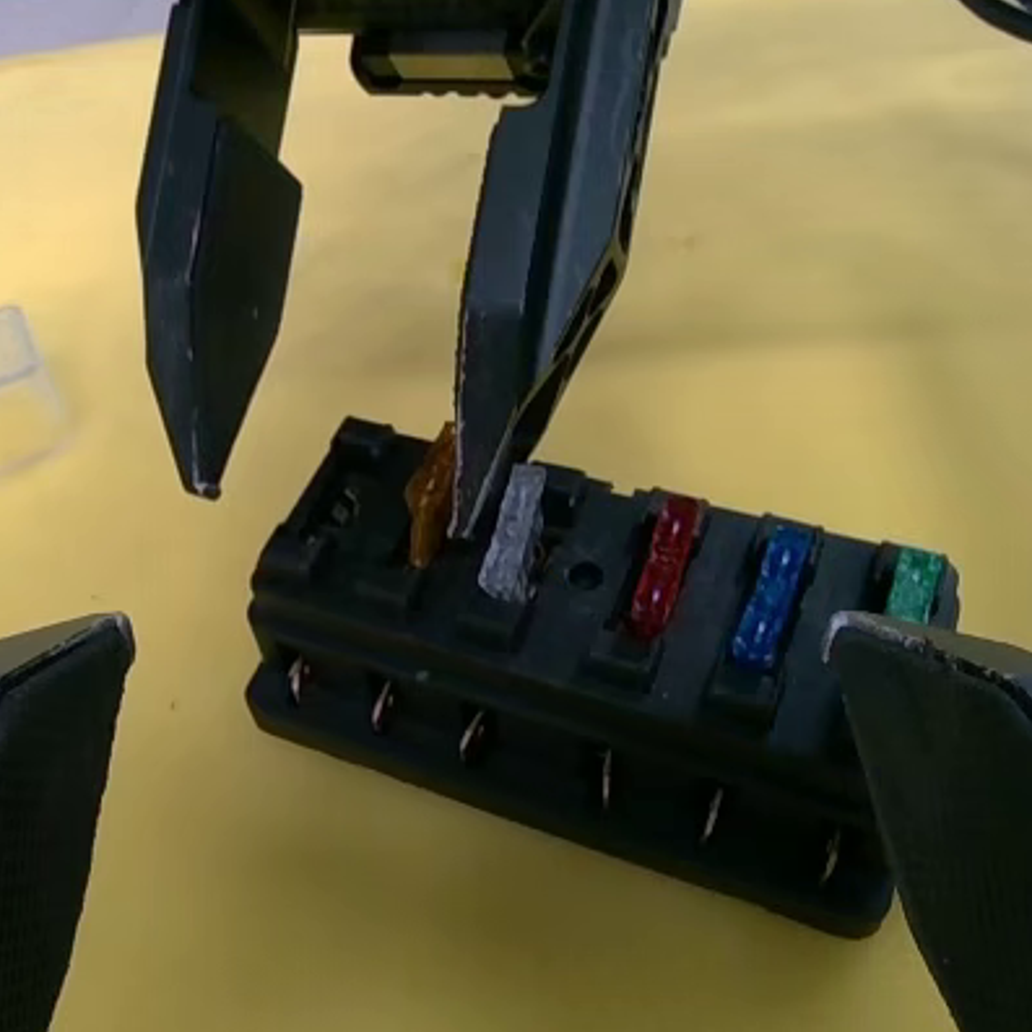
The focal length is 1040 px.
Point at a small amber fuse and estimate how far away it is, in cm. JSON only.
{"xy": [430, 484], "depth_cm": 15.4}
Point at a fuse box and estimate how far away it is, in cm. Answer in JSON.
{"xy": [638, 723], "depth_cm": 13.3}
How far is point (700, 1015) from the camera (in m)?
0.13
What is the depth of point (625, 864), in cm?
14.9
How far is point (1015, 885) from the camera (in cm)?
7.3
